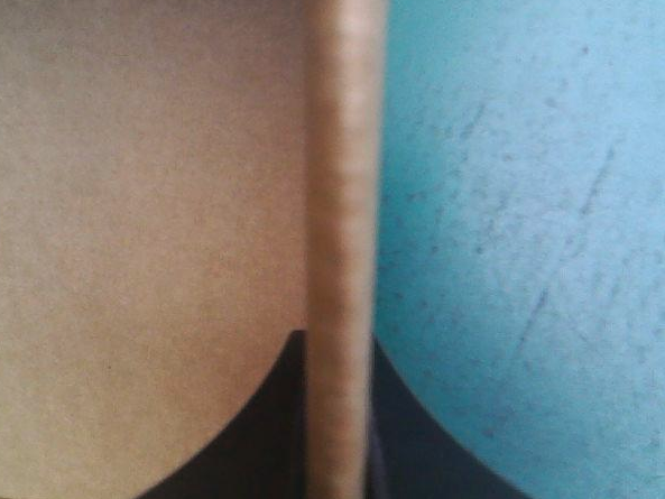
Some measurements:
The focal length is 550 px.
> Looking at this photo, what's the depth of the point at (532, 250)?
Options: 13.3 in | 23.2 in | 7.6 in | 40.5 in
7.6 in
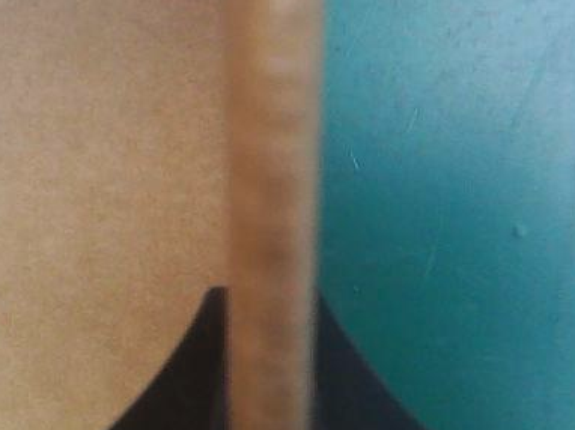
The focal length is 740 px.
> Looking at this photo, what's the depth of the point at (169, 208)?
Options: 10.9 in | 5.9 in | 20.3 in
5.9 in
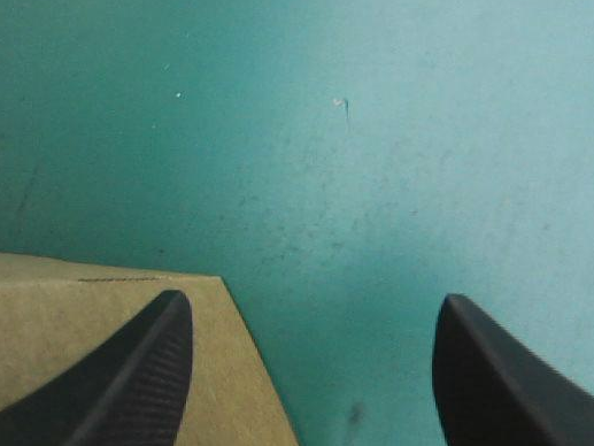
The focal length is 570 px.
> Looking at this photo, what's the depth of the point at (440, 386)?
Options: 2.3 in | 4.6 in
4.6 in
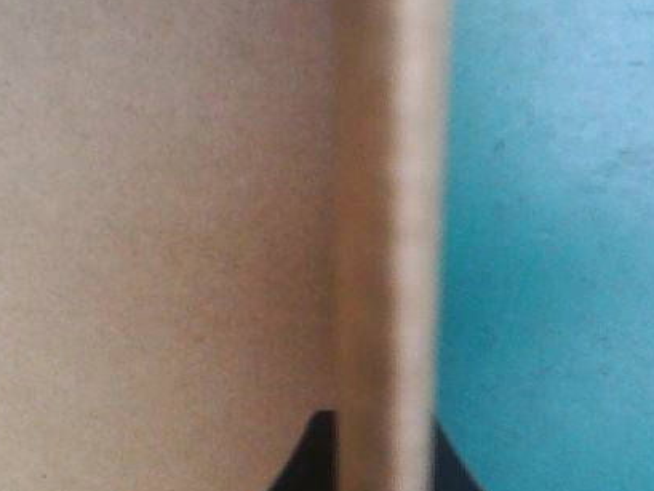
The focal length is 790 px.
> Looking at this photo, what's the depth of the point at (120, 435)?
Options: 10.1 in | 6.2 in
6.2 in
